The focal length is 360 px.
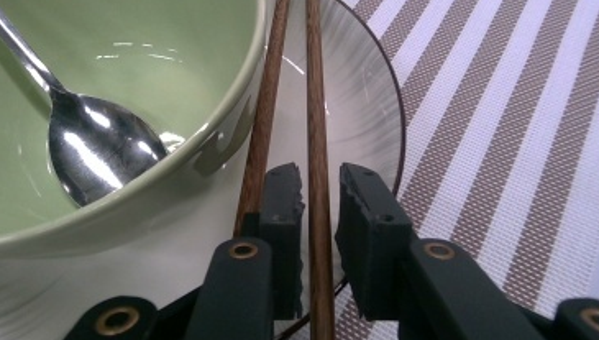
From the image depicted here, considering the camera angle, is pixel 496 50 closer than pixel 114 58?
No

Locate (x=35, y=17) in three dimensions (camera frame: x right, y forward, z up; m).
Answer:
(-0.102, 0.133, 0.059)

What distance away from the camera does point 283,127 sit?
0.525 feet

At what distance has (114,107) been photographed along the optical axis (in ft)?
0.41

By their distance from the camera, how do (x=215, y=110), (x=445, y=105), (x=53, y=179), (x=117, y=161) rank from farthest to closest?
1. (x=445, y=105)
2. (x=53, y=179)
3. (x=117, y=161)
4. (x=215, y=110)

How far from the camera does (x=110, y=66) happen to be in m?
0.15

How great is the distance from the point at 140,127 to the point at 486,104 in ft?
0.49

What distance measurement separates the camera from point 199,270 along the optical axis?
13.1 centimetres

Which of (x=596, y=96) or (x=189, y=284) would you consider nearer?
(x=189, y=284)

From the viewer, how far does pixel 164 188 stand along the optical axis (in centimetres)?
7.9

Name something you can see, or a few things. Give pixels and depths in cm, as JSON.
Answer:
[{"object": "saucer", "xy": [352, 117], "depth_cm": 14.6}, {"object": "green bowl", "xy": [148, 64], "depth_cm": 15.2}]

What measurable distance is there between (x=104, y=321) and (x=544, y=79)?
0.20 meters

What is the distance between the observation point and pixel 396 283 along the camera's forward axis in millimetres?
72

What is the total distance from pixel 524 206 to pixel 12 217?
0.19m

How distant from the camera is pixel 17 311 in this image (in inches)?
4.36

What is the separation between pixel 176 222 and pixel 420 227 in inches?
3.80

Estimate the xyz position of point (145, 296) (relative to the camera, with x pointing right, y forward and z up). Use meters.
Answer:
(-0.054, 0.122, -0.044)

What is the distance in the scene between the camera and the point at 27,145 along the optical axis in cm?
13.7
